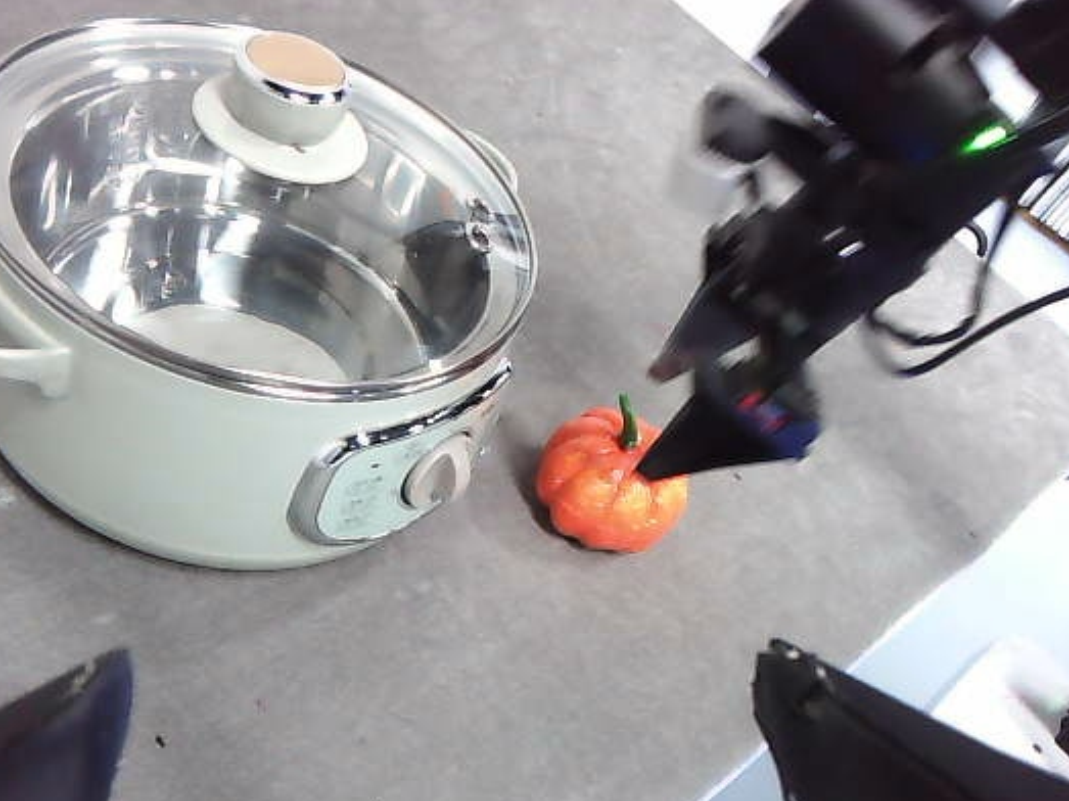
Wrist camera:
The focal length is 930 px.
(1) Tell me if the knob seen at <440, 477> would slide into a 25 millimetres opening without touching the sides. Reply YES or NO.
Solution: NO
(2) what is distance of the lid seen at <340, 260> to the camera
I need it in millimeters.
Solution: I'd say 494 millimetres.
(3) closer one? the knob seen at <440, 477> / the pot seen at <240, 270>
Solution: It looks like the knob is nearer.
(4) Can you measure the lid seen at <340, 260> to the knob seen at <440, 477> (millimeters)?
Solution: I get 157 millimetres.
